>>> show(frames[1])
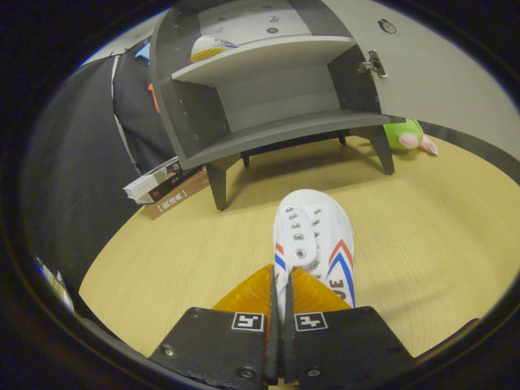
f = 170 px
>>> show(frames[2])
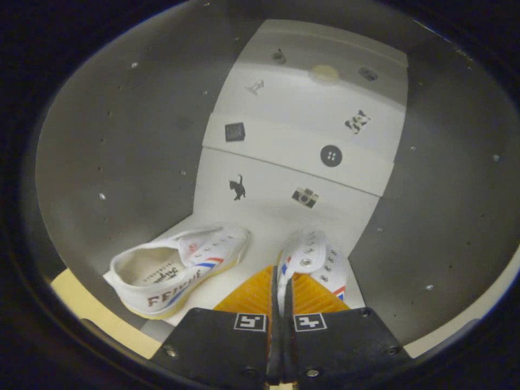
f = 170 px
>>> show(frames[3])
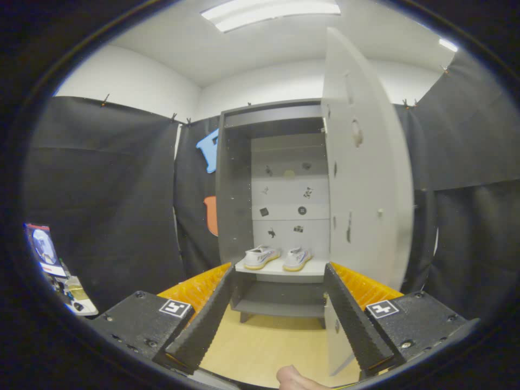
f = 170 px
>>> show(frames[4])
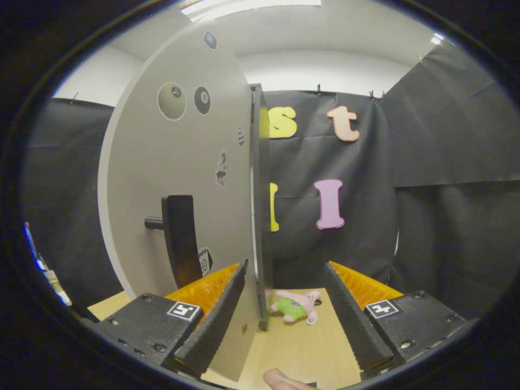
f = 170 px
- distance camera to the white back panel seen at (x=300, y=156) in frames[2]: 242 mm
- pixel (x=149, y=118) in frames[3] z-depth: 975 mm
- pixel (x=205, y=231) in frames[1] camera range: 306 mm
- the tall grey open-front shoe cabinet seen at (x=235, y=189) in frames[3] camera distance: 649 mm
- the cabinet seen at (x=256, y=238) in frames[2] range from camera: 284 mm
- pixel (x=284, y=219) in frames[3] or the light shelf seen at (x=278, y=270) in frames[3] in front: the light shelf seen at (x=278, y=270) in frames[3]
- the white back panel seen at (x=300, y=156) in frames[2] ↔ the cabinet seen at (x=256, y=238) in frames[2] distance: 166 mm
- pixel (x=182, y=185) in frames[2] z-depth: 265 mm
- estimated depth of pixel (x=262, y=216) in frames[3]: 765 mm
